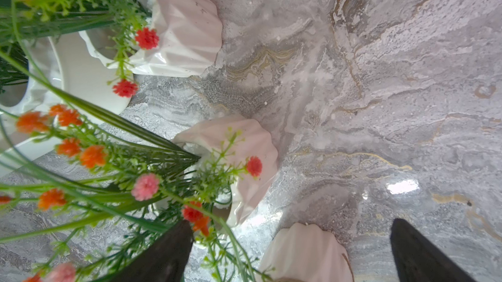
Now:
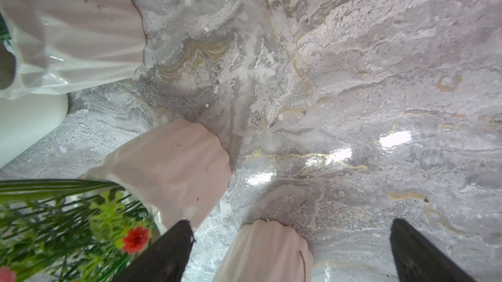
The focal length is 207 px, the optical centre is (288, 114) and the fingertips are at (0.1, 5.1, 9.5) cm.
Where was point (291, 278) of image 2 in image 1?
[340, 276]
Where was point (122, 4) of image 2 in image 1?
[213, 14]
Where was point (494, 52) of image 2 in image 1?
out of view
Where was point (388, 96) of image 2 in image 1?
[432, 101]
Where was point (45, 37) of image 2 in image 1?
[169, 23]
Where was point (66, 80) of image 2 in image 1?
[166, 62]
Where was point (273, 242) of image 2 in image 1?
[317, 242]
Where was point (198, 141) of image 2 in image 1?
[257, 131]
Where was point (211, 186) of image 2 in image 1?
[260, 179]
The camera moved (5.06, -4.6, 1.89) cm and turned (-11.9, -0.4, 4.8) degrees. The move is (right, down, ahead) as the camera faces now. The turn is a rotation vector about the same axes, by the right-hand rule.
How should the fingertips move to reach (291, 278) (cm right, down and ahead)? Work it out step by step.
In image 1: (340, 276)
Lens distortion: small
With the camera's turn undone = (340, 276) rotated by (11.9, 0.4, -4.8) degrees = (345, 212)
Disparity in y = 212 - 278 = -66 px
Pixels from centre = 212 - 114 = 98 px
Depth = (focal length * move down - pixels from centre * move ahead) / disparity = (207 * (-4.6) - 98 * 1.89) / (-66) = (-952.2 - 185.22) / (-66) = -1137.42 / (-66) = 17.2 cm
Right of the camera ≈ 0.3 cm
Down from the camera ≈ 12.8 cm
From the fingertips = (right, down, depth) - fingertips = (0.3, 12.8, 17.2) - (0.1, 5.1, 9.5) = (0.2, 7.7, 7.7) cm
Between the fingers? no
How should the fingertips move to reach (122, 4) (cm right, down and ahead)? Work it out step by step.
In image 1: (213, 14)
Lens distortion: small
With the camera's turn undone = (213, 14) rotated by (11.9, 0.4, -4.8) degrees = (194, -37)
Disparity in x = 194 - 122 = 72 px
Pixels from centre = 194 - 288 = -94 px
Depth = (focal length * move right - pixels from centre * move ahead) / disparity = (207 * 5.06 - (-94) * 1.89) / 72 = (1047.42 - (-177.66)) / 72 = 1225.08 / 72 = 17.0 cm
Right of the camera ≈ -13.6 cm
Down from the camera ≈ -8.5 cm
From the fingertips = (right, down, depth) - fingertips = (-13.6, -8.5, 17.0) - (0.1, 5.1, 9.5) = (-13.7, -13.6, 7.5) cm
Between the fingers? no
